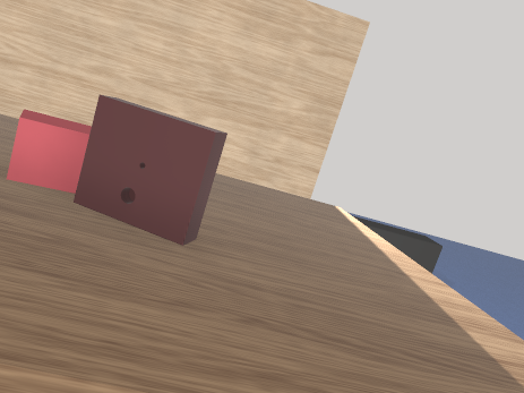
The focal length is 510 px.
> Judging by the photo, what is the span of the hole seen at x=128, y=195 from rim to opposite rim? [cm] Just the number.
1.2
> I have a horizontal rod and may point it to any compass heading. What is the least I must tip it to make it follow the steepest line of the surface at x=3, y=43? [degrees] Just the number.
90
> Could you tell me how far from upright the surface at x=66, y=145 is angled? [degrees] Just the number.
0
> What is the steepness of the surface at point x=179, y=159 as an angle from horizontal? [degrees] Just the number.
90
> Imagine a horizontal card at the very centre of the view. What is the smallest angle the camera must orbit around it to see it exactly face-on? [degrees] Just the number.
81
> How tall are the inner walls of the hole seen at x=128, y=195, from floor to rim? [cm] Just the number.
1.2
